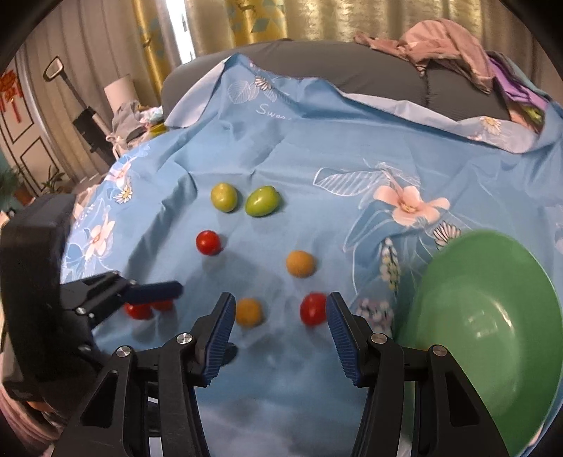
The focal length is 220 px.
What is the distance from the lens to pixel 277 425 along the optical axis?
11.2 cm

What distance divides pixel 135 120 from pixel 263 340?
30.47 inches

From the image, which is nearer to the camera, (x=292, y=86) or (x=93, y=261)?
(x=93, y=261)

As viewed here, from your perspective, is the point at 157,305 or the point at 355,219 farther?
the point at 355,219

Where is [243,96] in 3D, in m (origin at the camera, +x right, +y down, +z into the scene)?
(-0.092, -0.358, 0.446)

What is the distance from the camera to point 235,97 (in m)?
0.441

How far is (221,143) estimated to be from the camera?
1.295ft

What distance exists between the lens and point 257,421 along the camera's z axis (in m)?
0.116

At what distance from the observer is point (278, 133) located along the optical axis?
38.8 cm

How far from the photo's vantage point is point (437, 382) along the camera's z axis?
4.7 centimetres

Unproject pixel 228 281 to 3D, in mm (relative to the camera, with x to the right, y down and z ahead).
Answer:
(-55, 42, 220)

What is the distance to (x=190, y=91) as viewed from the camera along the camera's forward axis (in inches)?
18.02

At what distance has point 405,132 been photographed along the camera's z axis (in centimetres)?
37.3

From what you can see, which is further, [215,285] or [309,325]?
[215,285]

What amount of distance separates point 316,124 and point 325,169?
0.225 meters

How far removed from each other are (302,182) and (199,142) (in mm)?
290

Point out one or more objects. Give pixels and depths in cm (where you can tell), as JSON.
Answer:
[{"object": "green bowl", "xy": [493, 316]}, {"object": "blue floral cloth", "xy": [316, 148], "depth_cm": 34.5}, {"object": "lone red tomato", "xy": [209, 242], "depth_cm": 23.1}, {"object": "green fruit", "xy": [262, 201], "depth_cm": 25.3}, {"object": "grey sofa", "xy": [316, 59], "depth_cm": 37.7}, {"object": "yellow-green fruit", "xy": [224, 196], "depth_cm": 26.5}]

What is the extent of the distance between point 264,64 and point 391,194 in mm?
443
